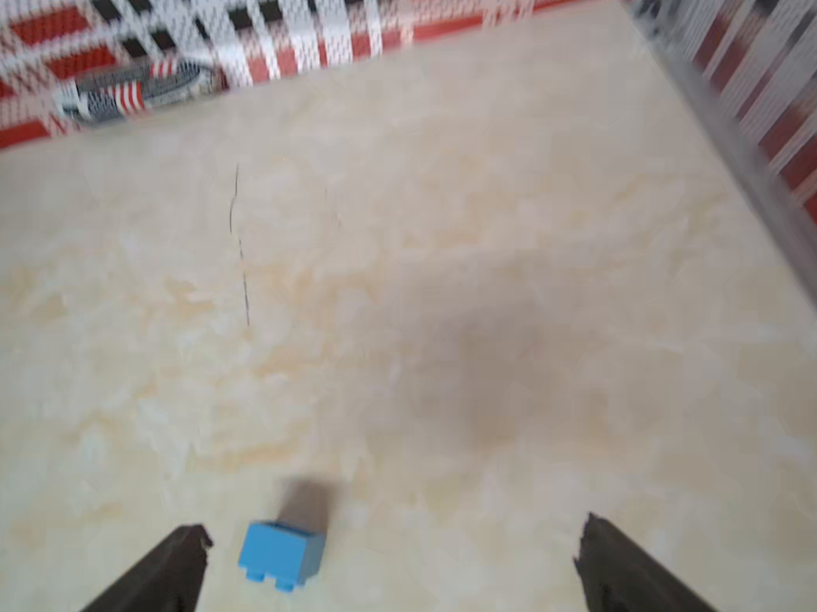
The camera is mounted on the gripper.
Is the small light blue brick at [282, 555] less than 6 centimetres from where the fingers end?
nope
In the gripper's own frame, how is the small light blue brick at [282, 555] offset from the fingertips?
left by 5.3 centimetres; down by 9.1 centimetres; forward by 6.5 centimetres
